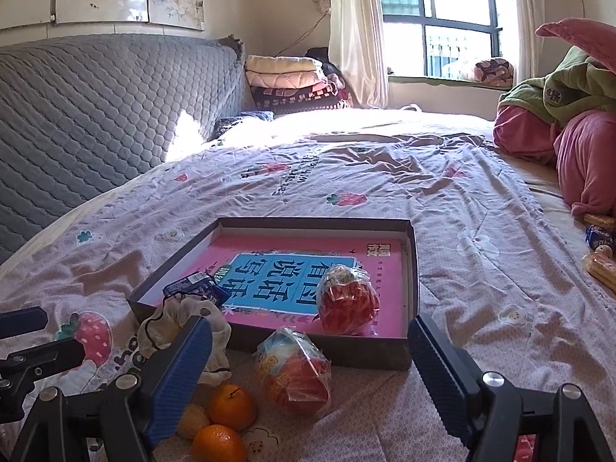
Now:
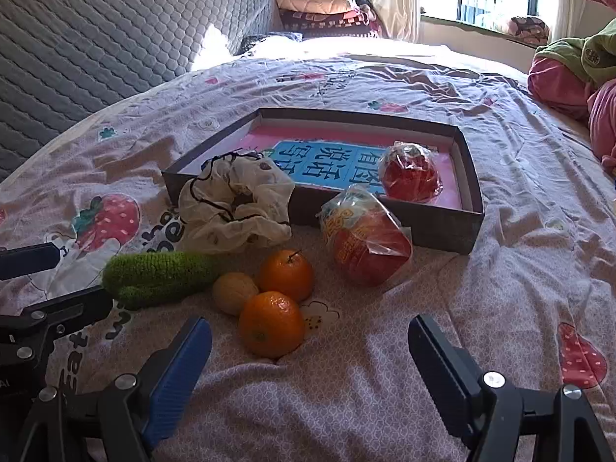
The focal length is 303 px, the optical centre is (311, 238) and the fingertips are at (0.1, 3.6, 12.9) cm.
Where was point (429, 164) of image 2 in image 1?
[361, 291]
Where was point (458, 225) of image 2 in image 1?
[390, 350]
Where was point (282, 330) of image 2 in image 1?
[225, 458]
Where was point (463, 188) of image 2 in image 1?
[407, 298]
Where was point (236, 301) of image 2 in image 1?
[189, 429]
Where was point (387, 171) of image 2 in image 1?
[322, 301]
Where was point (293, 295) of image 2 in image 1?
[235, 427]
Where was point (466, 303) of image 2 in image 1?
[395, 425]
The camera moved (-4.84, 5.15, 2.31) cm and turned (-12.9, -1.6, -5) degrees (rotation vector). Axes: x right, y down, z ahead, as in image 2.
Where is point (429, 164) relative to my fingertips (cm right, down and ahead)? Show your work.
Match in image 1: (361, 291)
Lens distortion: too large to triangulate
Depth by eye ≈ 22.6 cm
Right of the camera ≈ 9.4 cm
Down from the camera ≈ -6.0 cm
From the fingertips = (right, down, depth) - fingertips = (9.4, -6.0, 22.6) - (0.1, 3.6, 12.9) = (9.3, -9.6, 9.7) cm
Is that point where the fingertips would close? no
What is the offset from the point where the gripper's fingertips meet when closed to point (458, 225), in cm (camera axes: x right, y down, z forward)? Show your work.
Match in image 1: (390, 350)
Lens distortion: too large to triangulate
Depth by eye ≈ 20.9 cm
Right of the camera ≈ 11.0 cm
Down from the camera ≈ -0.9 cm
From the fingertips = (right, down, depth) - fingertips = (11.0, -0.9, 20.9) - (0.1, 3.6, 12.9) = (10.9, -4.5, 8.0) cm
Is that point where the fingertips would close? no
